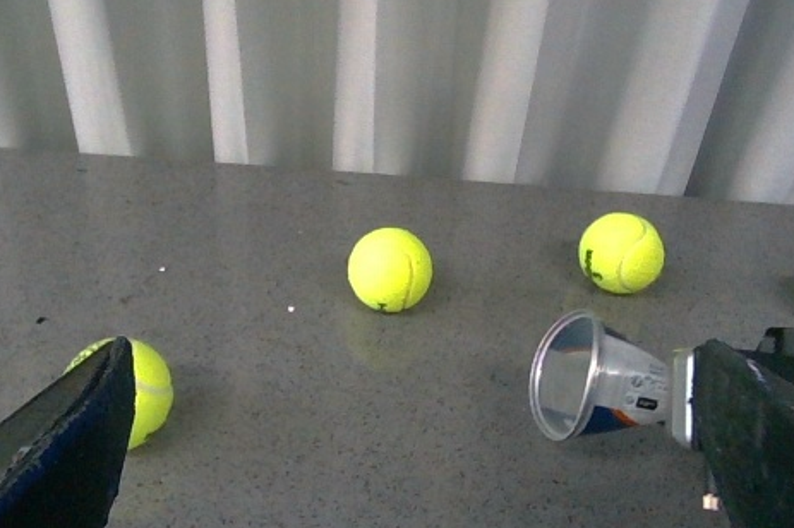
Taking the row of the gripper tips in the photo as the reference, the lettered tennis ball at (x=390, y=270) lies above it.
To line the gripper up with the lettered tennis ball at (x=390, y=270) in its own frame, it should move 2.6 cm right and 22.5 cm down.
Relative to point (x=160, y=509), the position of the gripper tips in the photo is higher.
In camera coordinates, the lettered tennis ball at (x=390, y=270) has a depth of 52.8 cm.
